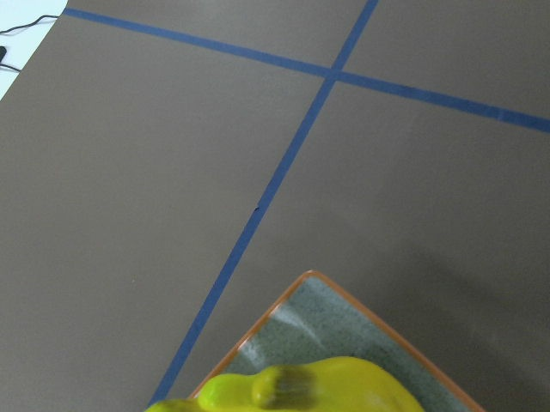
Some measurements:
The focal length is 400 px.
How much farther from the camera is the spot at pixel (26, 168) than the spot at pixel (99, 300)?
89 mm
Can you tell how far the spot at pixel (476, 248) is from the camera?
281 mm
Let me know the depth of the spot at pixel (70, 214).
402 mm
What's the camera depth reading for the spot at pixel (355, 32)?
380 mm
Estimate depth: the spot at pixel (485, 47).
335 mm
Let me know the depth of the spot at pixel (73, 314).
358 mm
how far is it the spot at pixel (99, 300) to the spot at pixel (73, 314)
28 mm
